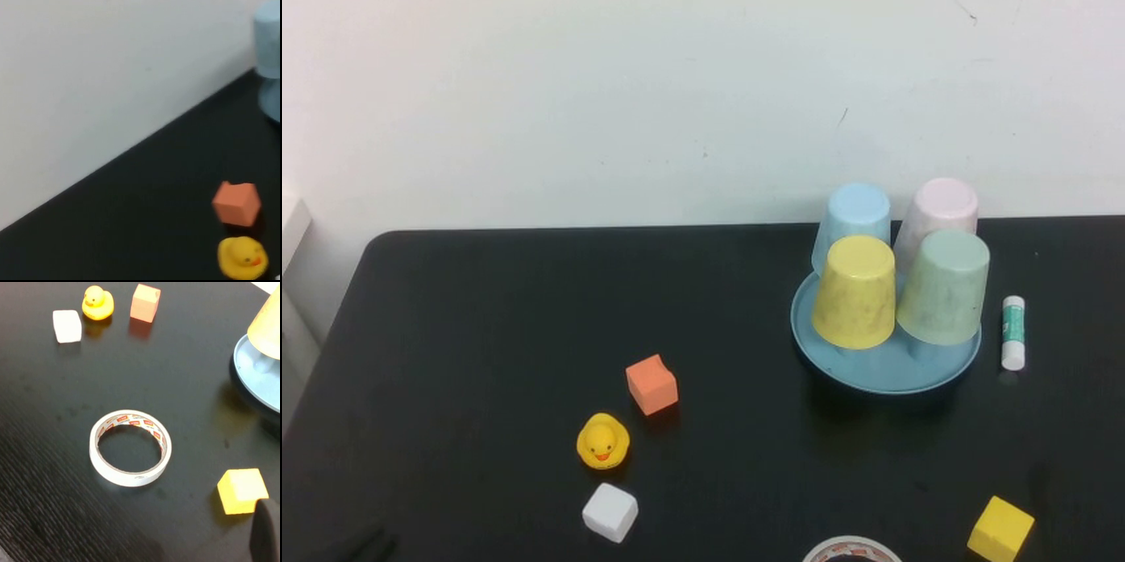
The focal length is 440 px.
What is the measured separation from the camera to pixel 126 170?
2.251 feet

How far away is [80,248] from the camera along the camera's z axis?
0.589 m

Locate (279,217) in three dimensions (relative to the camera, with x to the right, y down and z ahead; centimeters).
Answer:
(16.2, 9.0, 49.6)

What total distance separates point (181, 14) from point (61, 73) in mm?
200

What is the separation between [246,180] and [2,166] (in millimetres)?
340

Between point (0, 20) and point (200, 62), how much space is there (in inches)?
12.23

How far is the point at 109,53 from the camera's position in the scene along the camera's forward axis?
0.634 m

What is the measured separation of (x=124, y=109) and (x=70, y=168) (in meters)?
0.123

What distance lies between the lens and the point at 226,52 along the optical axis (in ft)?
2.389

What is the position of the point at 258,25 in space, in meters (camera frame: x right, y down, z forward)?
(0.158, -0.152, 0.579)

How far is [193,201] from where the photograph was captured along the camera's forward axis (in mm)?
575

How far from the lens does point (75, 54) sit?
61.2cm

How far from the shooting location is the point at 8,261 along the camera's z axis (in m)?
0.624

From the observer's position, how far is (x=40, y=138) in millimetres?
643

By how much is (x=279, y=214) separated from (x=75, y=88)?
0.328 meters

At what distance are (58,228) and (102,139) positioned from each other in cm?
14.9

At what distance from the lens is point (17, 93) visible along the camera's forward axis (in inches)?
23.61

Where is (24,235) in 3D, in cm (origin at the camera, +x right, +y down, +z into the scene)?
(-16.7, 14.0, 65.5)
